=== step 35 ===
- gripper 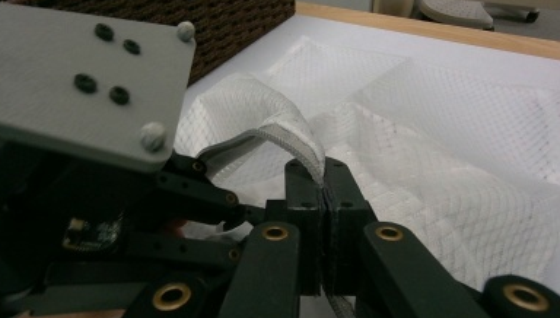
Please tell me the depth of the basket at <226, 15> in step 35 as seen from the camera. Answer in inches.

13.8

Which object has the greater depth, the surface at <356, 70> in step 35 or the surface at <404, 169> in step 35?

surface at <356, 70> in step 35

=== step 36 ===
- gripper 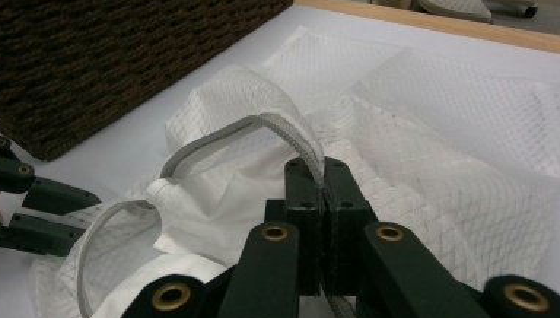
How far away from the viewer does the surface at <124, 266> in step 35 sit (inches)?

3.2

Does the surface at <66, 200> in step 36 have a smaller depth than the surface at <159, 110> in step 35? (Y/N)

N

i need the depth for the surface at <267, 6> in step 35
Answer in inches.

15.8

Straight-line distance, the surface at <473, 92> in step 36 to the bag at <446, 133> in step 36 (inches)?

2.6

